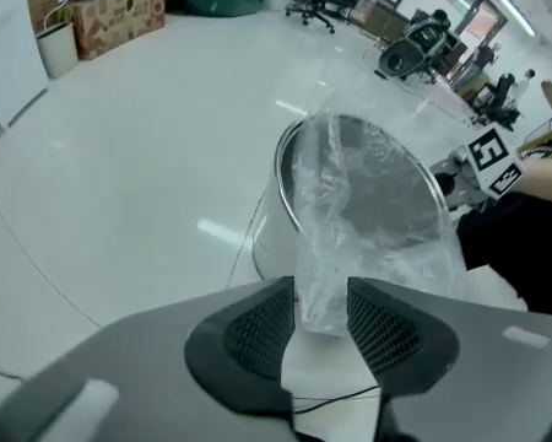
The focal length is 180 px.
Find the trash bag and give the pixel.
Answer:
[371, 215]

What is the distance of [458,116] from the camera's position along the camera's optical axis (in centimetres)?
151.1

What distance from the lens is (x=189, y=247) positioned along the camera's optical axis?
416 mm

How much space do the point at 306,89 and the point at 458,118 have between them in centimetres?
244.0

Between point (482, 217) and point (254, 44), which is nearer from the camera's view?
point (482, 217)

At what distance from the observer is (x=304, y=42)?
1.133 metres

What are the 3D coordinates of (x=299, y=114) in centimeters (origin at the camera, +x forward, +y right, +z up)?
(67.3, 8.5, 43.1)

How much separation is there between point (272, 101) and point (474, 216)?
81.3 cm

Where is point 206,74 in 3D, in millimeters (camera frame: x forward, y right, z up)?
(667, -341, 624)

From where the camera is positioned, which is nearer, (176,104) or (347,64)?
(176,104)

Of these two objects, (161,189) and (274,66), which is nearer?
(161,189)

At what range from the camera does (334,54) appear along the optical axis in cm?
114.9

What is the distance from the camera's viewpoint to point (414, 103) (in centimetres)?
112.2

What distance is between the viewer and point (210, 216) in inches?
17.78

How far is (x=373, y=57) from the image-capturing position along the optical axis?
4.949 ft

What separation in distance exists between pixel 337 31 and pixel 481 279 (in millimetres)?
3331

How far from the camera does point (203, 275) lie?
0.401 metres

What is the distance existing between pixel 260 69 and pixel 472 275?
1.420 meters
